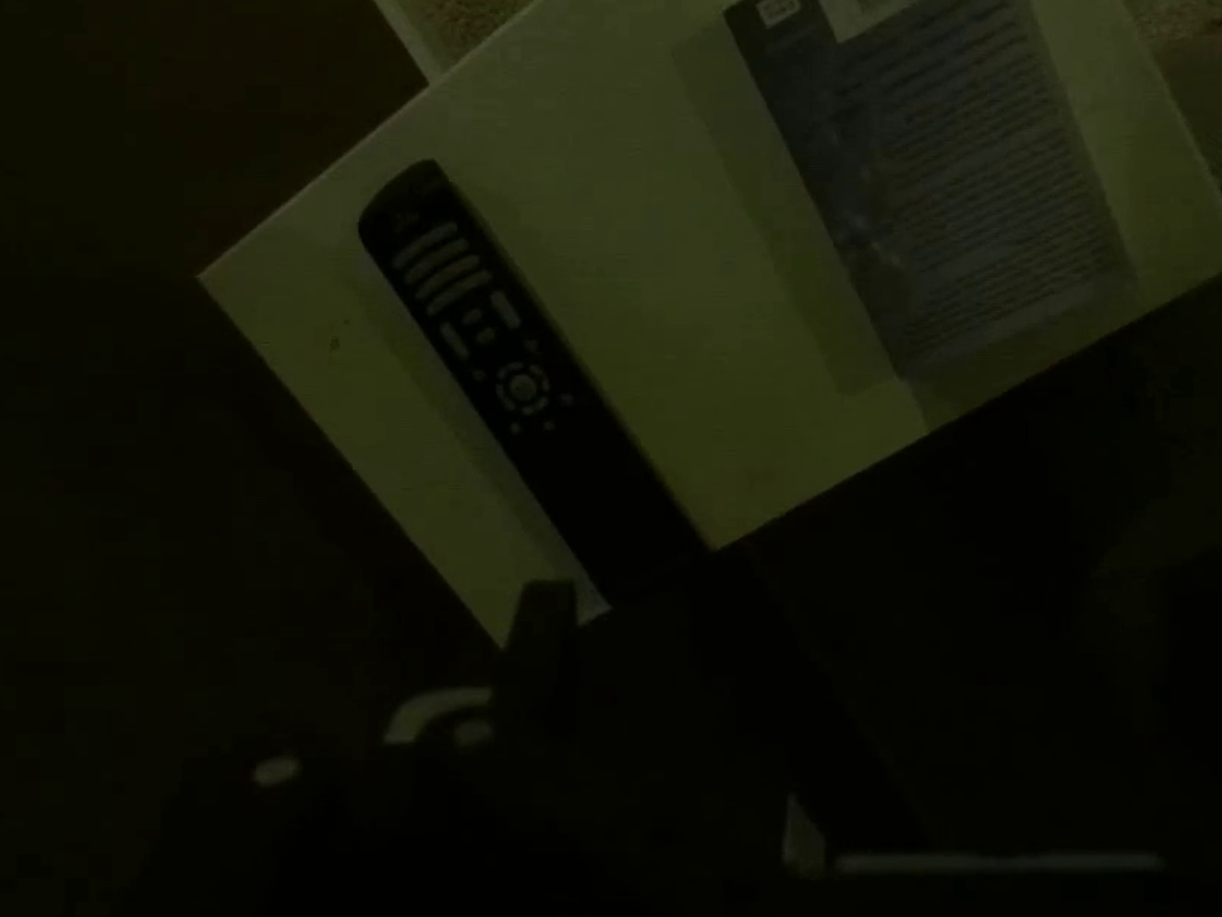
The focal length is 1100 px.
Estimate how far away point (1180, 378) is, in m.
0.569
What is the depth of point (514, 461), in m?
0.528
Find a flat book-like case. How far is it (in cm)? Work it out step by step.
Location: (936, 167)
Edges: (809, 192), (1059, 81)
Apparent size = √((1059 − 809)² + (192 − 81)²) = 274 px
Real size ≈ 10.2 cm
Depth = focal length × real size / apparent size = 1100 × 10.2 / 274 = 40.9 cm
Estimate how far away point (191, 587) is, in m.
0.583
